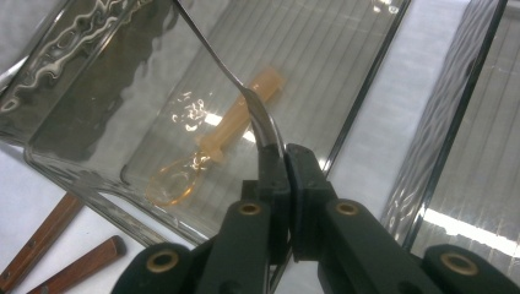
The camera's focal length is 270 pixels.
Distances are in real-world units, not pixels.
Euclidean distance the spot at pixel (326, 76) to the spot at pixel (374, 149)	6.7 cm
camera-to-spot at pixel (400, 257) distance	5.4 cm
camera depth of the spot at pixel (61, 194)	22.3 cm
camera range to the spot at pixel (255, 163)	19.6 cm
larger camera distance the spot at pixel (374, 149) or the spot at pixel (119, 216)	the spot at pixel (374, 149)
